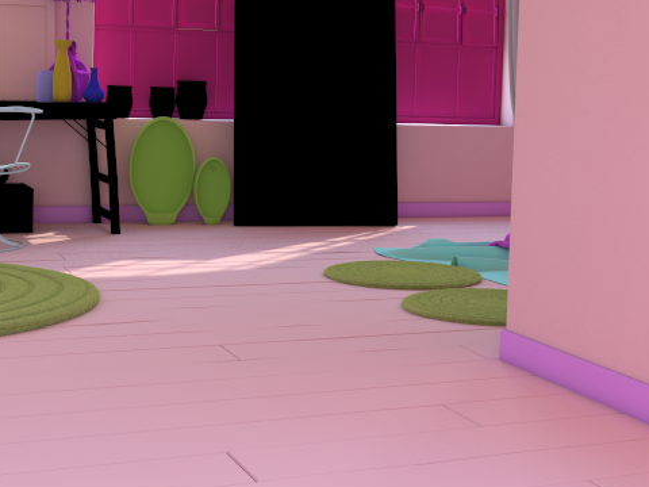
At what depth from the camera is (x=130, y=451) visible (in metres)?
3.16

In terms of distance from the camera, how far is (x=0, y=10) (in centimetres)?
779

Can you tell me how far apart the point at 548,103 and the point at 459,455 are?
137 cm

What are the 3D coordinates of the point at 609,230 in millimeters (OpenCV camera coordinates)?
(883, -40, 3685)

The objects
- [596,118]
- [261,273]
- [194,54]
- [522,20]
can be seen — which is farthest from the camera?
[194,54]

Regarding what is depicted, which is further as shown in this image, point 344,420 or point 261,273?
point 261,273

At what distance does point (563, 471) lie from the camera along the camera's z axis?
10.0 ft

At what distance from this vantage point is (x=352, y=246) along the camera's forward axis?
7299 mm

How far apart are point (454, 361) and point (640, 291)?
2.95ft

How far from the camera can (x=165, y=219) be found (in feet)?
26.8

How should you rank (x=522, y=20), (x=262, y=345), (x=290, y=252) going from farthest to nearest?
(x=290, y=252) > (x=262, y=345) > (x=522, y=20)

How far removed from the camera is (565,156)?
3896mm

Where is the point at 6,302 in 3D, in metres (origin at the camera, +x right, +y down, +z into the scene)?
(-1.28, 0.23, 4.94)

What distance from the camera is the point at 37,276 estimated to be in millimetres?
5550

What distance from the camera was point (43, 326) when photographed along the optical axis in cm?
470

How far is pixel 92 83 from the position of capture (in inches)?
296

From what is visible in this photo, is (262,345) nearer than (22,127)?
Yes

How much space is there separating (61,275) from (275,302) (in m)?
1.03

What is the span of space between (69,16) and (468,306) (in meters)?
4.03

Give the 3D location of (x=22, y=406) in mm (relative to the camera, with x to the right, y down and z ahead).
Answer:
(-873, 469, 3566)

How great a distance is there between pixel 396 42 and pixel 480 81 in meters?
0.80

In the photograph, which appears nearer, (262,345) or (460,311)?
(262,345)

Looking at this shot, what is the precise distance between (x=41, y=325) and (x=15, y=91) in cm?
351
